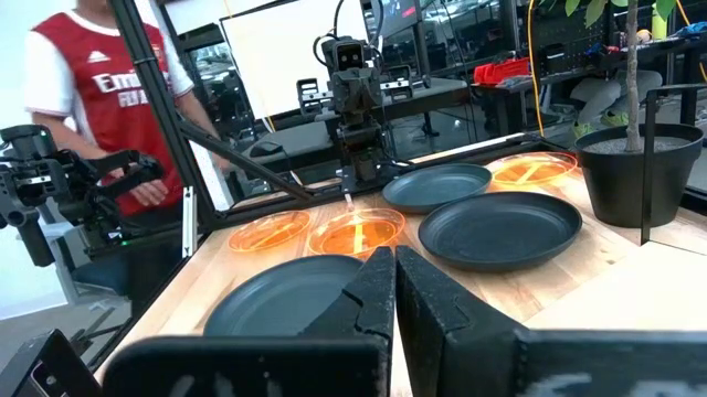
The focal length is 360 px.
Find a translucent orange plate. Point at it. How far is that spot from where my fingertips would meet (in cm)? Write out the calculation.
Where the fingertips would meet: pixel (396, 259), depth ≈ 10.9 cm
Translucent orange plate: pixel (276, 227), depth ≈ 70.4 cm
Forward = object depth - fingertip depth = 70.4 - 10.9 = 59.5 cm
Right of the fingertips ≈ -17.7 cm
Down from the fingertips ≈ 3.9 cm
Straight-line distance = √(forward² + right² + down²) = √(59.5² + (-17.7)² + 3.9²) = 62.2 cm
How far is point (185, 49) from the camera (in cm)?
349.3
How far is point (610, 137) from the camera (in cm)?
47.2
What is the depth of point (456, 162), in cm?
80.3
